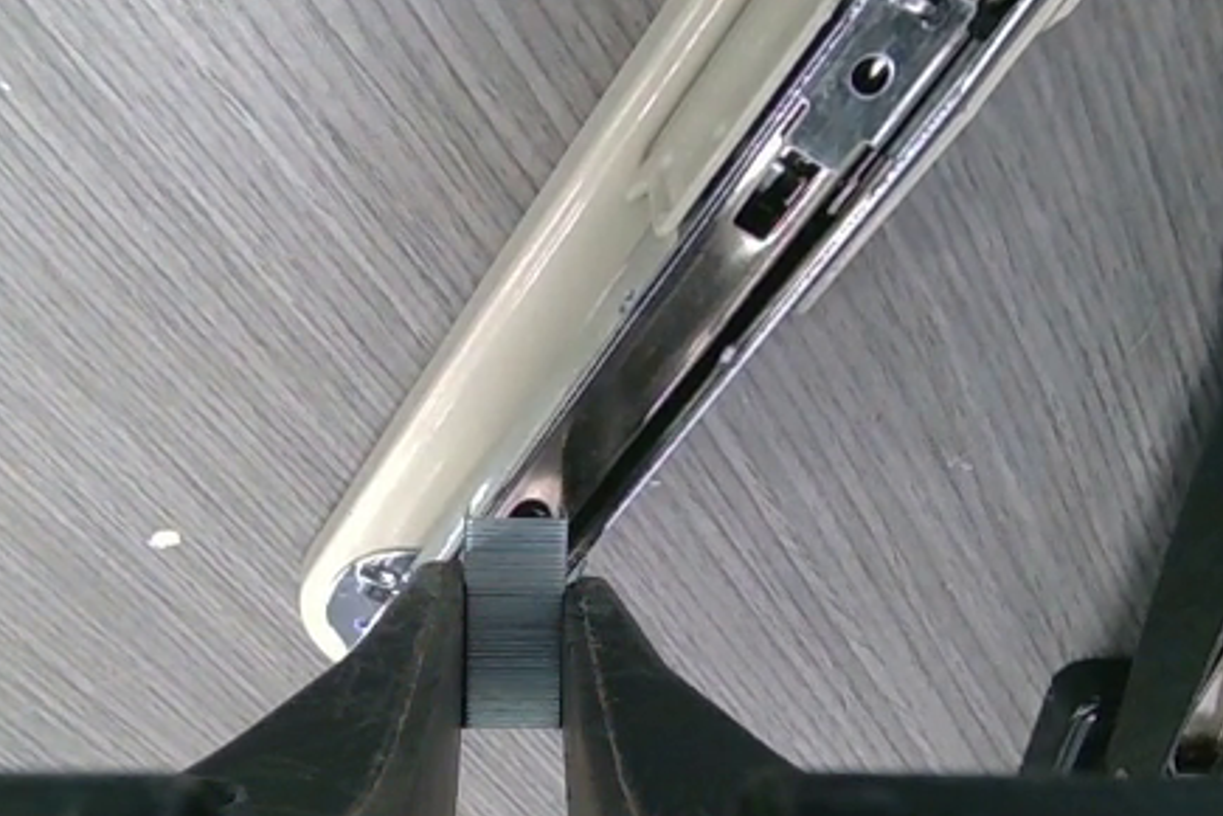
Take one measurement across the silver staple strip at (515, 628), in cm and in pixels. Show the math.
Actual size: about 2.5 cm
Opposite edges: (515, 519), (515, 727)
Size in the image = 727 - 519 = 208 px
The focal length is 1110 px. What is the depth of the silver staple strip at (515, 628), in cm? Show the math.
Distance = focal length * actual size / size in the image = 1110 * 2.5 / 208 = 13.3 cm
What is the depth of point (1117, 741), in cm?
19.0
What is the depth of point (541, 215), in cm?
14.7
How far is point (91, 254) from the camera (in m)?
0.157
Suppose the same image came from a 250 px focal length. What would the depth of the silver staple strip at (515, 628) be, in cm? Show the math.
Distance = focal length * actual size / size in the image = 250 * 2.5 / 208 = 3.0 cm
